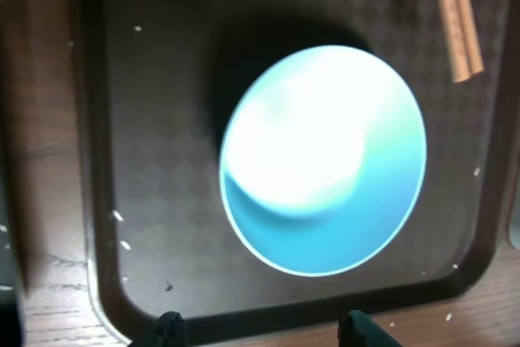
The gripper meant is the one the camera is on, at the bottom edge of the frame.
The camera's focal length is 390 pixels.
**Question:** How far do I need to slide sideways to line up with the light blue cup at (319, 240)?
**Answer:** I need to move sideways to line up with the light blue cup at (319, 240), and the move is 0.04 metres right.

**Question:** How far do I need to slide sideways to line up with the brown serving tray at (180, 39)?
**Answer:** I need to move sideways to line up with the brown serving tray at (180, 39), and the move is 0.04 metres left.

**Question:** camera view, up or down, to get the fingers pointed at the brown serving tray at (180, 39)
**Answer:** As shown by the wrist cam, the gripper reaches the brown serving tray at (180, 39) in aim by moving up.

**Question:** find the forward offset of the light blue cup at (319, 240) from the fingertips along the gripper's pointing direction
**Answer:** To be level with the light blue cup at (319, 240), the gripper must still advance 0.13 metres.

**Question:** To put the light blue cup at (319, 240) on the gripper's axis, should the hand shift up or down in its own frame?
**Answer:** In the gripper's frame, pointing straight at the light blue cup at (319, 240) requires the gripper to move down.

